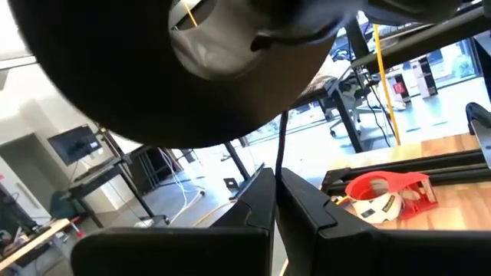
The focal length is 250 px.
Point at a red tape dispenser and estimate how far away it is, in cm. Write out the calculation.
Location: (389, 195)
Opposite edges: (387, 171), (394, 218)
Size in pixels = √((394 - 387)² + (218 - 171)²) = 48 px
Real size ≈ 7.8 cm
Distance from the camera = focal length × real size / size in pixels = 250 × 7.8 / 48 = 40.6 cm
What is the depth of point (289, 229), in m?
0.079
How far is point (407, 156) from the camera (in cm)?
54.1
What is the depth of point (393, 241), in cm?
3.4
